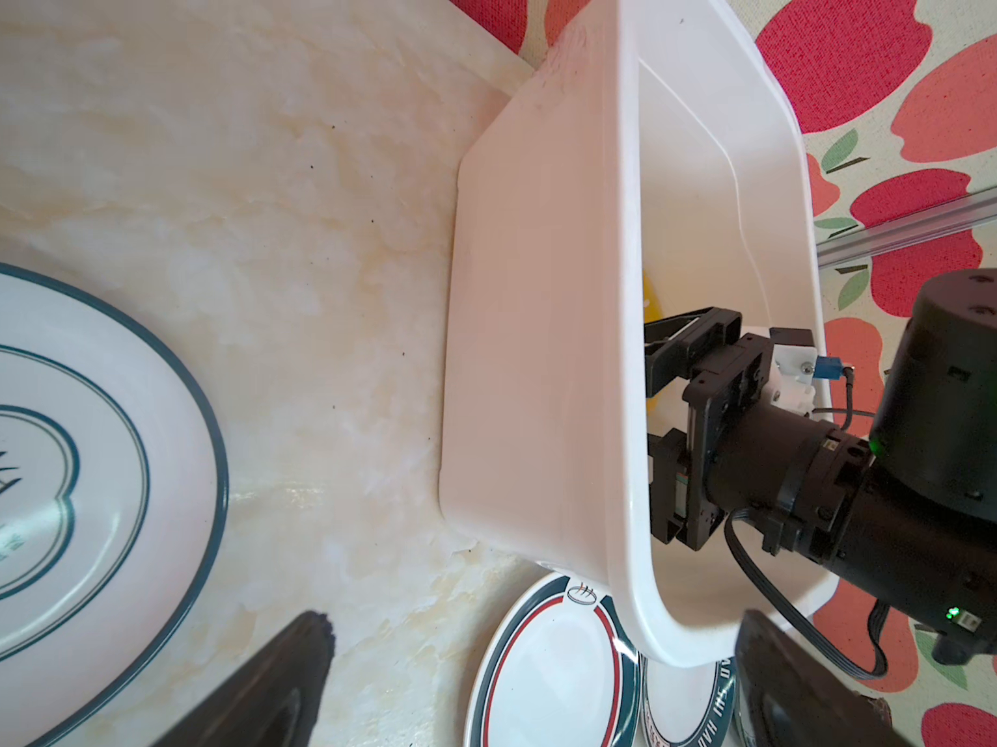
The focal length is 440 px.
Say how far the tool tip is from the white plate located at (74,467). 21.7cm
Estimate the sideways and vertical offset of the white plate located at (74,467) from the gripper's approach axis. 19.4cm to the left, then 2.7cm down
